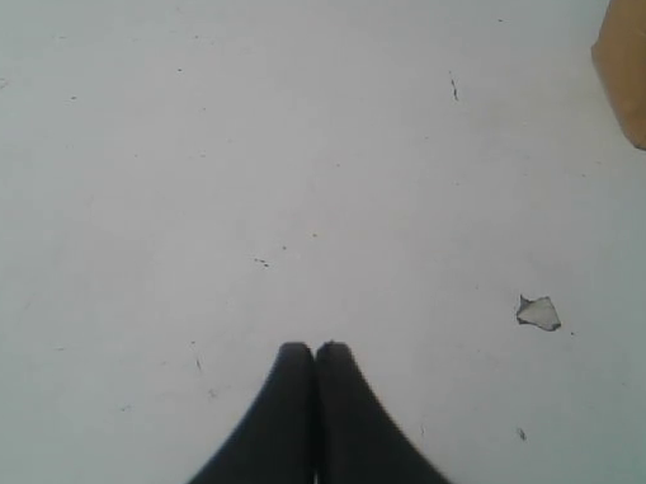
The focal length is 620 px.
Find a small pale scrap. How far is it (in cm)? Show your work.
Pixel: (537, 313)
Edge pixels: (517, 313), (556, 313)
Size in pixels = 556 - 517 = 39 px
Real size: about 1.9 cm
Distance from the camera = focal length * real size / size in pixels = 620 * 1.9 / 39 = 30.2 cm
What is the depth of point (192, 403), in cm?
25.7
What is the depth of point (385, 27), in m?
0.525
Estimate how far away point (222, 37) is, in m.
0.501
